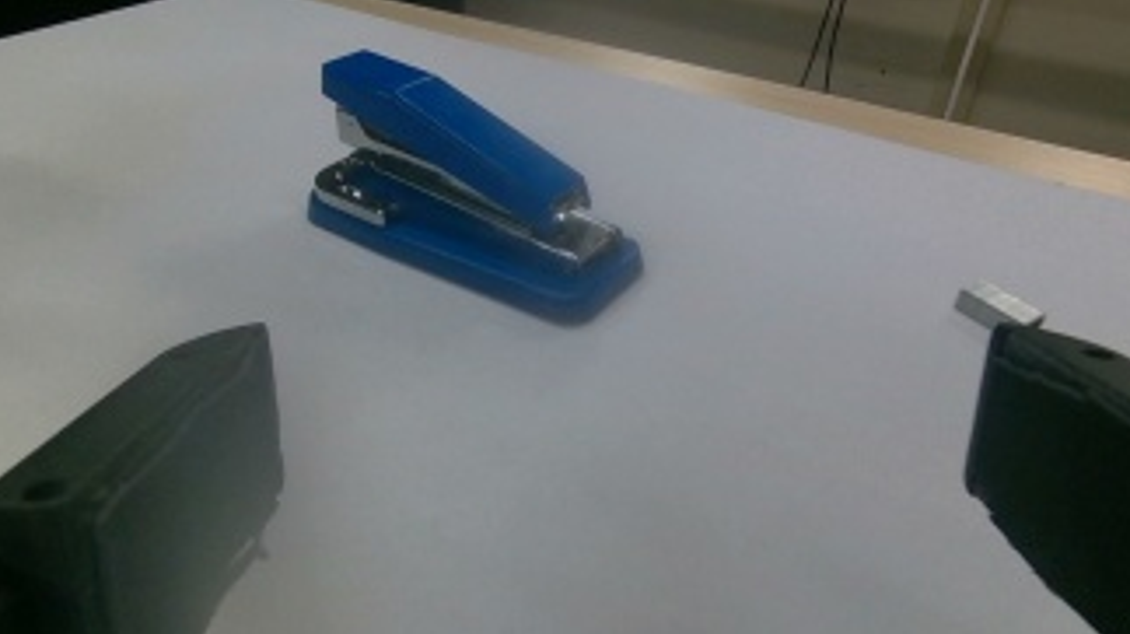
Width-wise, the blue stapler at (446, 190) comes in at 0.059 m.
